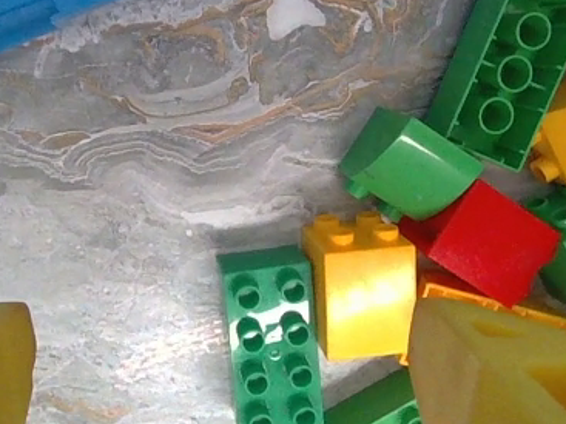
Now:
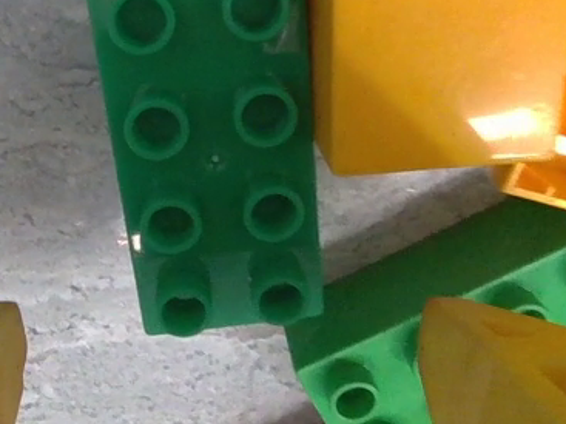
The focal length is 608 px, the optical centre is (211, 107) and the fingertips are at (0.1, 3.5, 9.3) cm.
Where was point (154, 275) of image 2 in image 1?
[247, 408]
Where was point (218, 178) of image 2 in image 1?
[277, 362]
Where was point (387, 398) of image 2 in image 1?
out of view
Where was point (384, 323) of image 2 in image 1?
out of view
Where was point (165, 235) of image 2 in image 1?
[254, 389]
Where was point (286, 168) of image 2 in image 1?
[307, 357]
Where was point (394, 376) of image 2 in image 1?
out of view
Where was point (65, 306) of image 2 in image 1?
out of view
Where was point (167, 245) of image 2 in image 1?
[255, 394]
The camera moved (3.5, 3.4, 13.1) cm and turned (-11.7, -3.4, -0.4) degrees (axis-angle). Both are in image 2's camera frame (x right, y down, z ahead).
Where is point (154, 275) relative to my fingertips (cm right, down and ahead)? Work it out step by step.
Same point in image 1: (247, 408)
Lens distortion: small
Without the rotation = (247, 408) rotated by (11.7, 3.4, 0.4) degrees = (278, 267)
Parallax in x = 278 - 154 = 124 px
Pixels from centre = 278 - 211 = 67 px
Depth = (focal length * move right - pixels from centre * move ahead) / parallax = (608 * 3.5 - 67 * 13.1) / 124 = (2128 - 877.7) / 124 = 1250.3 / 124 = 10.1 cm
Right of the camera = (x - centre x) * depth / focal length = (154 - 211) * 10.1 / 608 = -0.9 cm
Down from the camera = (y - centre y) * depth / focal length = (275 - 107) * 10.1 / 608 = 2.8 cm
Offset = (right, down, depth) - fingertips = (-0.9, 2.8, 10.1) - (0.1, 3.5, 9.3) = (-1.0, -0.7, 0.8) cm
Between the fingers? maybe
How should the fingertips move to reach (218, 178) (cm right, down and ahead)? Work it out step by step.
Same point in image 1: (277, 362)
Lens distortion: small
Without the rotation = (277, 362) rotated by (11.7, 3.4, 0.4) degrees = (307, 228)
Parallax in x = 307 - 218 = 89 px
Pixels from centre = 307 - 211 = 96 px
Depth = (focal length * move right - pixels from centre * move ahead) / parallax = (608 * 3.5 - 96 * 13.1) / 89 = (2128 - 1257.6) / 89 = 870.4 / 89 = 9.8 cm
Right of the camera = (x - centre x) * depth / focal length = (218 - 211) * 9.8 / 608 = 0.1 cm
Down from the camera = (y - centre y) * depth / focal length = (178 - 107) * 9.8 / 608 = 1.1 cm
Offset = (right, down, depth) - fingertips = (0.1, 1.1, 9.8) - (0.1, 3.5, 9.3) = (0.0, -2.4, 0.5) cm
Between the fingers? no
